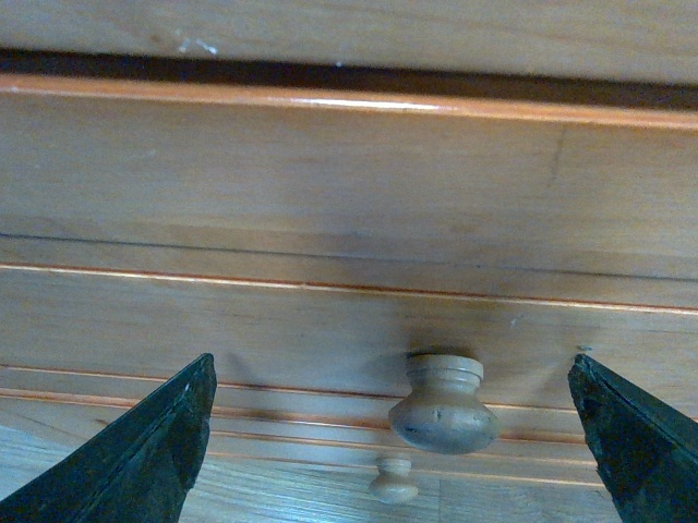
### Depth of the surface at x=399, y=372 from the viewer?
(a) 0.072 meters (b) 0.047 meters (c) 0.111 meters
c

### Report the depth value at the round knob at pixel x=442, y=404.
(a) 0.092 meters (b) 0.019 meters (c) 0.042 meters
a

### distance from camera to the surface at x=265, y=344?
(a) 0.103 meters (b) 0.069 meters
a

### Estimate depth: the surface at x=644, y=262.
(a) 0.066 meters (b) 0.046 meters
a

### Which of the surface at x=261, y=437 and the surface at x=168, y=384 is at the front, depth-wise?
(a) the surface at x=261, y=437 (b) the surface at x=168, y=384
b

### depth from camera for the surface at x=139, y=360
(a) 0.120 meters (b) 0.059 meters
a

